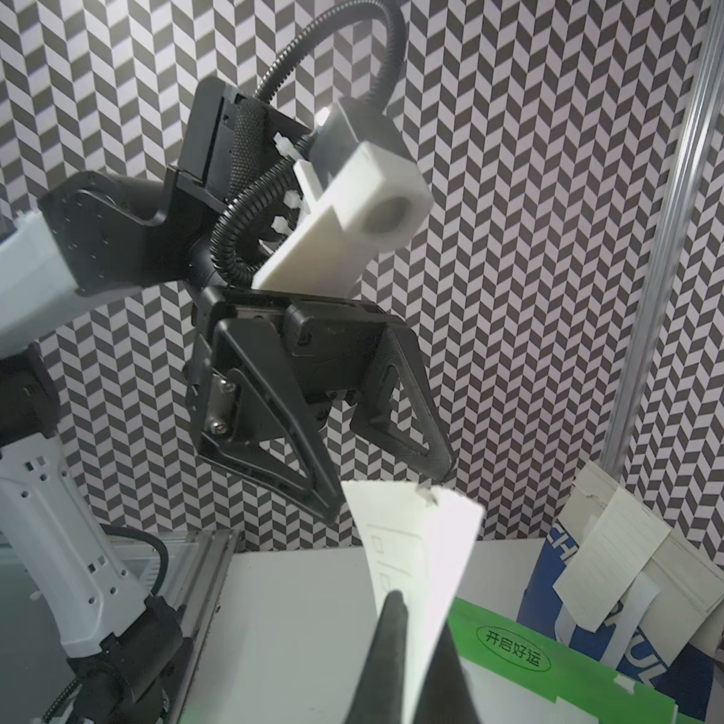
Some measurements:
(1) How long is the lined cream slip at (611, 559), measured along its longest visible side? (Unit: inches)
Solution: 5.3 inches
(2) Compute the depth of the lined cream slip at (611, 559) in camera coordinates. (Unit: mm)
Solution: 427 millimetres
